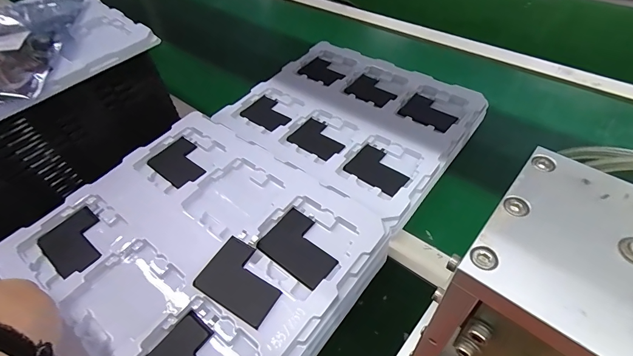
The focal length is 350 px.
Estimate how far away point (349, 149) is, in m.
0.510
